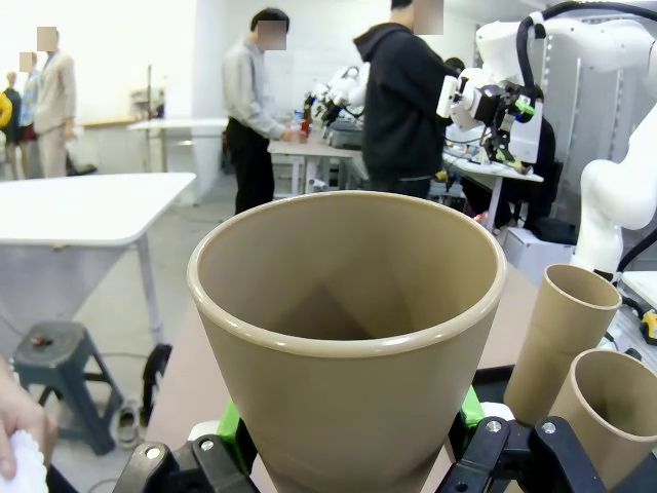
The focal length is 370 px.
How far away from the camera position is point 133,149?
132.07 inches

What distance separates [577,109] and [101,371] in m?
4.23

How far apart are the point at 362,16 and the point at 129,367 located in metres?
4.73

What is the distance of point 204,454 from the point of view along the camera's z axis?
0.08 metres

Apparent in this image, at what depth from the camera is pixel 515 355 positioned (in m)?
0.45

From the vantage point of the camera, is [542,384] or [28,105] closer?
[542,384]

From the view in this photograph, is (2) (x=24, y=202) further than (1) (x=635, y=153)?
Yes

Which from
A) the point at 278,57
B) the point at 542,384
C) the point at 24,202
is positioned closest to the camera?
the point at 542,384

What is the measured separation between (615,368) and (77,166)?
4.33 m

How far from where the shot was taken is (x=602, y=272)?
24.58 inches

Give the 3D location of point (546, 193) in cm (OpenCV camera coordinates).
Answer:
(160.1, -43.2, 239.3)

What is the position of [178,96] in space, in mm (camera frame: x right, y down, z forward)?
(-1372, -1441, 3057)

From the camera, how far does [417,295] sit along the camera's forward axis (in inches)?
4.92

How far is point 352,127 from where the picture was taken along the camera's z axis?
2057 mm

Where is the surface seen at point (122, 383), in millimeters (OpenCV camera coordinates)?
(-890, 569, 1395)

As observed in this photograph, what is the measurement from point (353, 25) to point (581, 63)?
288.0 cm

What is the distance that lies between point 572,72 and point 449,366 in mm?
4230

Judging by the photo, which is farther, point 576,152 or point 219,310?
point 576,152

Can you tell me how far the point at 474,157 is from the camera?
2162mm

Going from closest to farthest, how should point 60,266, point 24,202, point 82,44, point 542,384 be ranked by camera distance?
point 542,384 < point 24,202 < point 60,266 < point 82,44

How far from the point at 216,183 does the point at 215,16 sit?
194.7cm

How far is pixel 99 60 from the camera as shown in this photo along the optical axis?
3484 mm

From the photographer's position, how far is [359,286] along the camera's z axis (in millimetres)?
133
